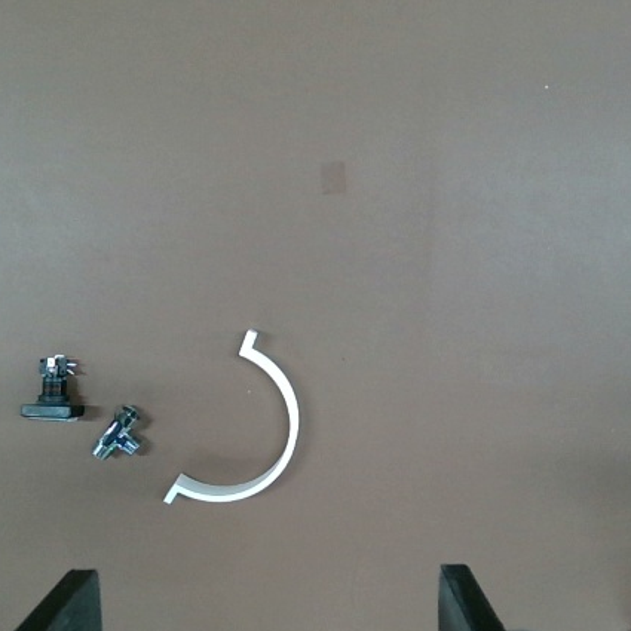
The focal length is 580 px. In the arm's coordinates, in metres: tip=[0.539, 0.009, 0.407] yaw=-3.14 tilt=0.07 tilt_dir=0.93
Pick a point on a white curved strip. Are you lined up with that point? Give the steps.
White curved strip: pixel (187, 486)
Where the gripper would land: (315, 366)
Offset right in the image: about -0.132 m
Offset up in the image: about -0.120 m
Image right, in the arm's axes = (cos(yaw), sin(yaw)) = (cos(-3.14), sin(-3.14)) = (-1.000, -0.002)
Image up, in the arm's axes = (-sin(yaw), cos(yaw)) = (0.002, -1.000)
Move = offset right * image right + offset up * image up = -0.132 * (-1.000, -0.002) + (-0.120) * (0.002, -1.000) = (0.132, 0.120) m
Goal = tip + move = (0.539, 0.009) + (0.132, 0.120) = (0.671, 0.129) m
Distance to move = sqrt(0.132^2 + 0.120^2) = 0.178 m
Lined up (within 0.02 m)? 0.178 >= 0.02, so no
